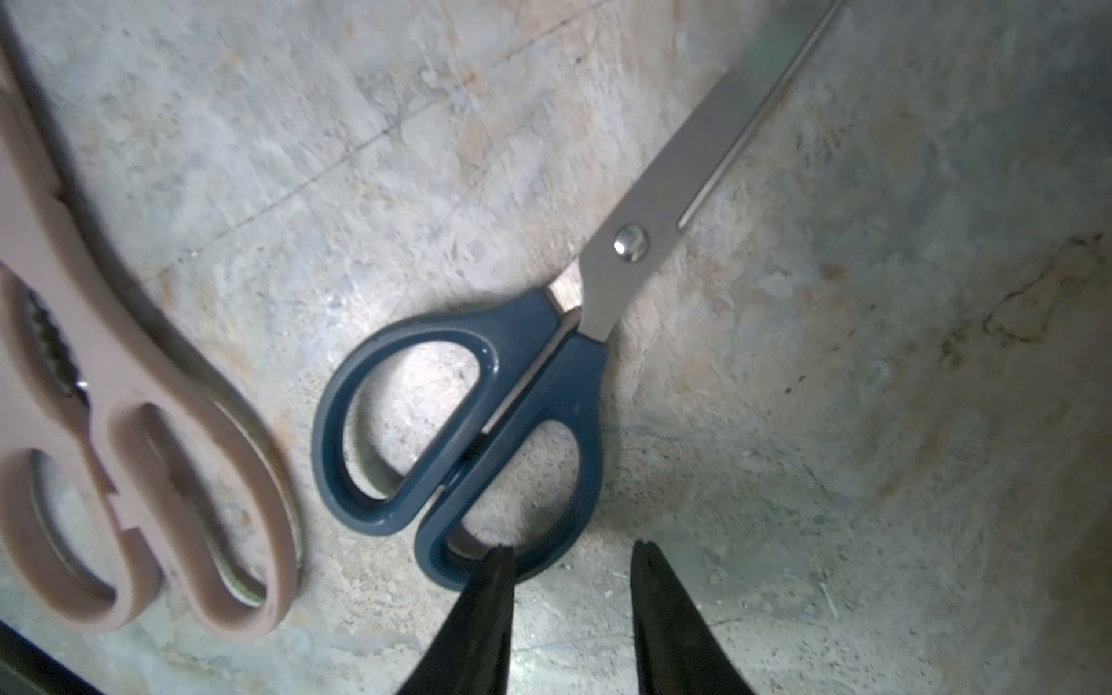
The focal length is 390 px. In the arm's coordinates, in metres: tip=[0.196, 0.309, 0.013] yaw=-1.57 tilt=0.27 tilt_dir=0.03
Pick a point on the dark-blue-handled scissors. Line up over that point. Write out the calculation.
Dark-blue-handled scissors: pixel (534, 341)
Where the gripper would land: (567, 548)
Error right in the picture ≈ -0.008 m
Error up in the picture ≈ 0.050 m
Picture right, in the arm's axes = (cos(yaw), sin(yaw)) = (cos(-1.57), sin(-1.57)) = (0.001, -1.000)
Picture up, in the arm's axes = (-sin(yaw), cos(yaw)) = (1.000, 0.001)
Move = error right × picture right + error up × picture up = -0.008 × (0.001, -1.000) + 0.050 × (1.000, 0.001) = (0.050, 0.008) m
New position = tip + move = (0.196, 0.309) + (0.050, 0.008) = (0.246, 0.317) m
Length of the move = √(0.050² + 0.008²) = 0.051 m
Lined up before the move (within 0.02 m)? 0.051 ≥ 0.02, so no
